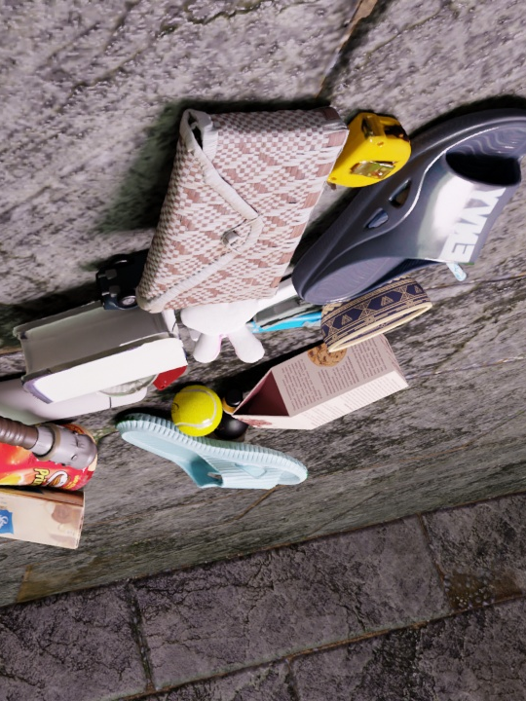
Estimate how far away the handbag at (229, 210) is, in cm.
66.5
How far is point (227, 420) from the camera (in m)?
1.184
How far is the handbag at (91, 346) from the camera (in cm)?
86.5
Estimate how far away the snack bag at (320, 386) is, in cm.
113.8
